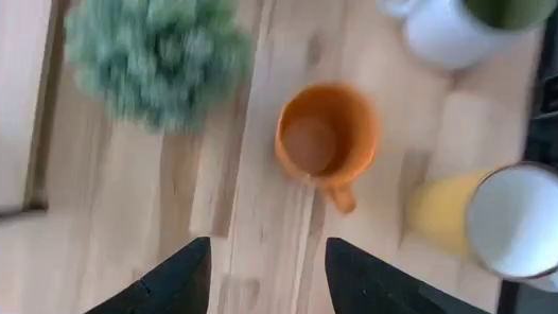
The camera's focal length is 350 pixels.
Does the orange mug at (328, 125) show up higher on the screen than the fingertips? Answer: yes
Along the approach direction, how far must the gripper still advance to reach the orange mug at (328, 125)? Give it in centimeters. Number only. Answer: 28.1
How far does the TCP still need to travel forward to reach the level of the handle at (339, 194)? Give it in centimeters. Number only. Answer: 18.8
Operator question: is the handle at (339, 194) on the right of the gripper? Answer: yes
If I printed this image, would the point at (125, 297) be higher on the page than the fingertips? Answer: no
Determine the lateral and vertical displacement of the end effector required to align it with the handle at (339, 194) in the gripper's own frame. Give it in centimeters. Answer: 7.5 to the right / 4.8 down
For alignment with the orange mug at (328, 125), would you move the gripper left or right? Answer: right
